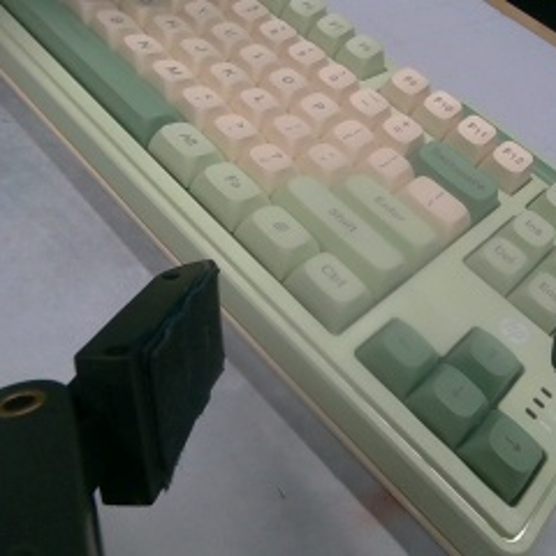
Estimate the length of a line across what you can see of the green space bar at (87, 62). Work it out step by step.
Physical size ≈ 1.6 cm
Opposite edges: (75, 75), (105, 46)
Size in pixels = √((105 − 75)² + (75 − 46)²) = 42 px
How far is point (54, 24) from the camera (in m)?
0.190
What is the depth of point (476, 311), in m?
0.164
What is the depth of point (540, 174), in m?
0.218
